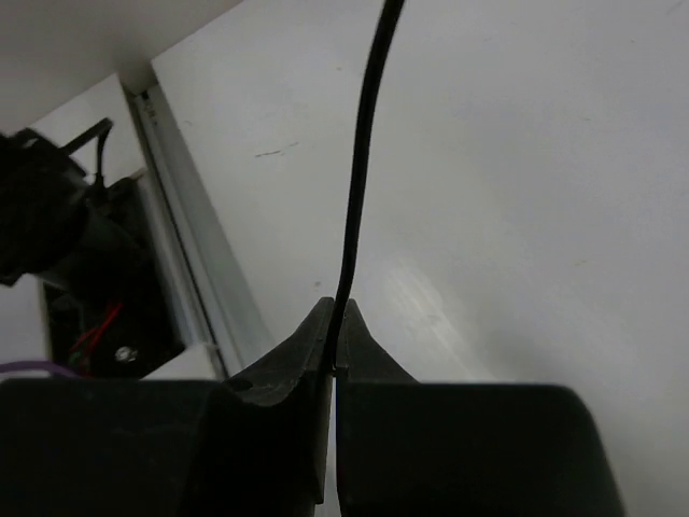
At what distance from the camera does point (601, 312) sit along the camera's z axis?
0.739 feet

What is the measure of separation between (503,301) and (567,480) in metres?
0.23

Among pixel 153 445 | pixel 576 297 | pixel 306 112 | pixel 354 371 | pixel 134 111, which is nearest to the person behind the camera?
pixel 153 445

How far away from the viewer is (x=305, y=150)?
0.35 metres

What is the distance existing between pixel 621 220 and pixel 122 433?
0.914 feet

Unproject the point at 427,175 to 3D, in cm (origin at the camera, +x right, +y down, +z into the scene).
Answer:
(5.3, -5.8, 30.4)

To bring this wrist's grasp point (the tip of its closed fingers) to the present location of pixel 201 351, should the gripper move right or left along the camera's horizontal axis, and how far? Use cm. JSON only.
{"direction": "left", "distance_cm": 9.6}

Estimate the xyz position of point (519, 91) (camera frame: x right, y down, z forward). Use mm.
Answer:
(124, -124, 315)

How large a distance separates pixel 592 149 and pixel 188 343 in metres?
0.30

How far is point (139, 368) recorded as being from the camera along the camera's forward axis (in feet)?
0.95

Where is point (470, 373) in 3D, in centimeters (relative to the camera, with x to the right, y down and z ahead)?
(6.4, 6.4, 23.1)

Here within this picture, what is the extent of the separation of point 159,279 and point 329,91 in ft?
0.71

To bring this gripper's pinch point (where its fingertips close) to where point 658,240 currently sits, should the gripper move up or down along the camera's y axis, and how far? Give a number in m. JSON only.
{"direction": "up", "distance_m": 0.027}

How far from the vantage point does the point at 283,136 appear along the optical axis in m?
0.37

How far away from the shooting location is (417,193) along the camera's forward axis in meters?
0.30

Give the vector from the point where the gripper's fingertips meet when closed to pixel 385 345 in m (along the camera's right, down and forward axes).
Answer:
(0.025, 0.035, 0.104)

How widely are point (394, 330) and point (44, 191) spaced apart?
21.8 centimetres

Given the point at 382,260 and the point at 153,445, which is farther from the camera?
the point at 382,260

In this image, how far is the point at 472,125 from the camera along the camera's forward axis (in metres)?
0.31

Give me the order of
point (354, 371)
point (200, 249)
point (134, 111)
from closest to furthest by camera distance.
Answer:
point (354, 371), point (200, 249), point (134, 111)

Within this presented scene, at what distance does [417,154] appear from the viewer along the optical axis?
0.32 m

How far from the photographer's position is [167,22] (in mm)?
490

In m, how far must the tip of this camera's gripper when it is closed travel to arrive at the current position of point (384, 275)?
0.13

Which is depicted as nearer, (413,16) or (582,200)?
(582,200)

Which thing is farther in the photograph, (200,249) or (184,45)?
(184,45)

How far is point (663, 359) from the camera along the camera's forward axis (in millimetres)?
206

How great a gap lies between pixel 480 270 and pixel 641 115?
15.2cm
